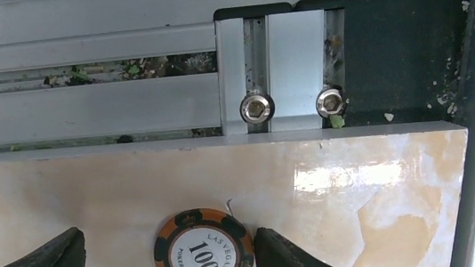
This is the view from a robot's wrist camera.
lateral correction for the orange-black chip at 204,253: right: 13 mm
